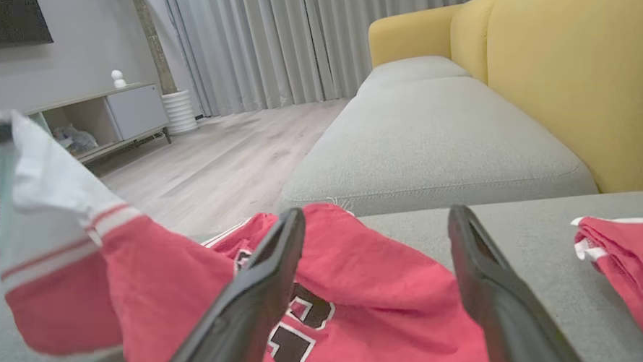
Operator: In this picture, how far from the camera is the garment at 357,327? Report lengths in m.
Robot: About 0.241 m.
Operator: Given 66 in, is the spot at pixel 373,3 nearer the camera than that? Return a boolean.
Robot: False
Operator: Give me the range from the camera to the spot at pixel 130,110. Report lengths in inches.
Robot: About 107.1 in.
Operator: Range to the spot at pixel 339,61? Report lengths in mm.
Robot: About 3562 mm.
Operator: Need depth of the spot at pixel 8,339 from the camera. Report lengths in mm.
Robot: About 347 mm.
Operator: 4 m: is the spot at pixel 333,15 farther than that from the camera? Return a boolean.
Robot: False
